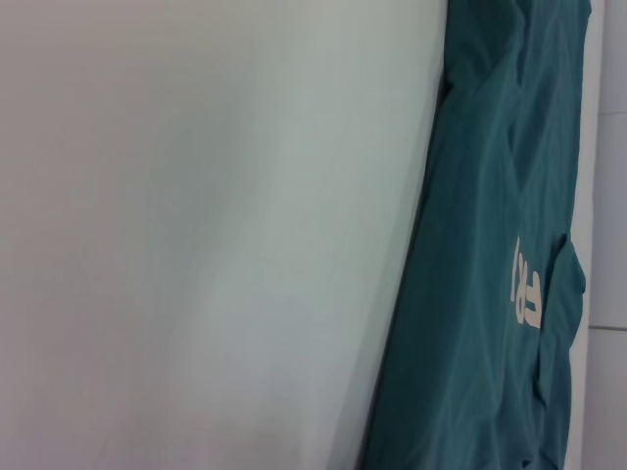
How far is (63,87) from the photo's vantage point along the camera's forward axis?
0.330 feet

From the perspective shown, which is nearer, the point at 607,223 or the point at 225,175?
the point at 225,175

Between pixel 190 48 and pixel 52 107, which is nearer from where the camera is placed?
pixel 52 107

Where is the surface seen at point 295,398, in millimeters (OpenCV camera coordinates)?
(-3, 45, 170)

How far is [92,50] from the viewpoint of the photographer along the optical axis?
10.6 centimetres

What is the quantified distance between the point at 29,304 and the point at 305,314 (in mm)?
90

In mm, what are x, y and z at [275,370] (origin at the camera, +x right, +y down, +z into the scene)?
(-8, 35, 160)

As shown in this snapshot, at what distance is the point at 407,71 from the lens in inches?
9.61

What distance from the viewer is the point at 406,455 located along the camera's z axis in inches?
8.14

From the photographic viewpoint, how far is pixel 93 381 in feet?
0.351

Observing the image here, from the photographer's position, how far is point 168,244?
12.3cm

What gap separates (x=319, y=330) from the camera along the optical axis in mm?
182

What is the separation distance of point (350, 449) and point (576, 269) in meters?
0.477

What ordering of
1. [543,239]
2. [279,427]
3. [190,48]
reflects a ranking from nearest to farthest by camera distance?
[190,48] → [279,427] → [543,239]

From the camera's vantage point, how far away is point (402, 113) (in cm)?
24.0

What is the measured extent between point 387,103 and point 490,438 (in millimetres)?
202

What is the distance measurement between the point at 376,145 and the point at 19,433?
0.516ft

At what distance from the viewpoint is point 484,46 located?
284 millimetres

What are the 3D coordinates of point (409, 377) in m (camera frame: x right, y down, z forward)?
(0.038, 0.051, 0.222)

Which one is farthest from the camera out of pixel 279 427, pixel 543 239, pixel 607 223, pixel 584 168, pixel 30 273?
pixel 607 223

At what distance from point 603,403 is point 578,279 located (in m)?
0.406

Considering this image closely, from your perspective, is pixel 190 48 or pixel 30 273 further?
pixel 190 48

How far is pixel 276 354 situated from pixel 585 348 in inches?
33.73
